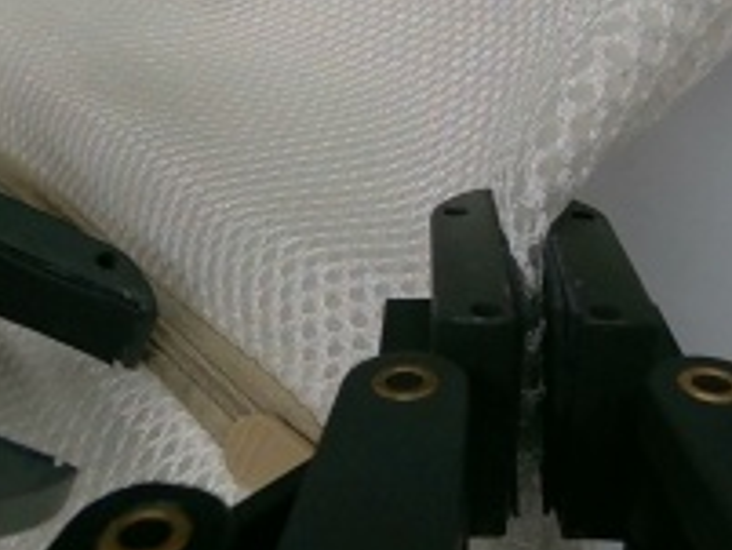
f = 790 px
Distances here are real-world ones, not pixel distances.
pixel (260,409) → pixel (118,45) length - 14 centimetres
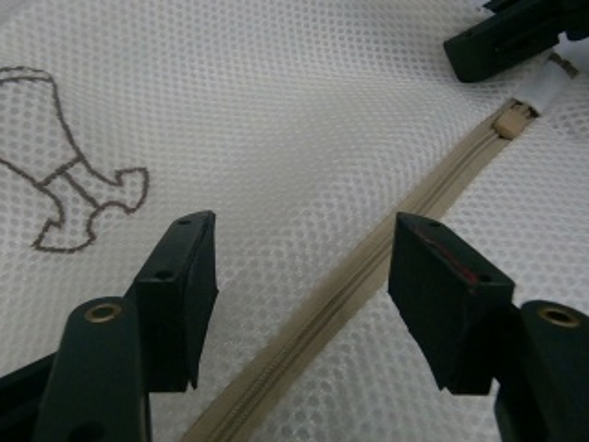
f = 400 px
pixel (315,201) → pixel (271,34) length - 10 centimetres
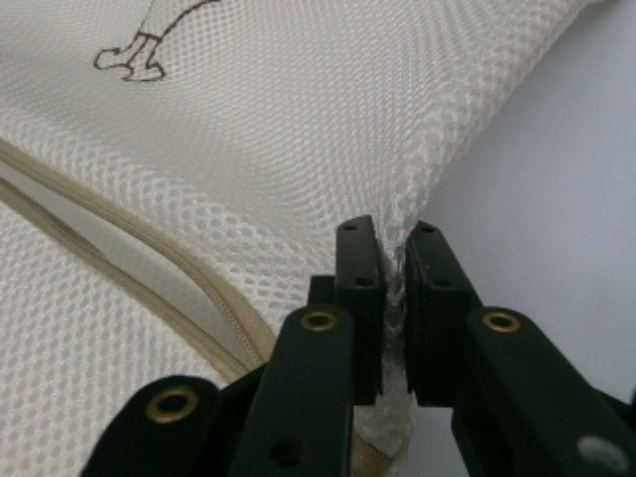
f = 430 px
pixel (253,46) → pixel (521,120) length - 13 centimetres
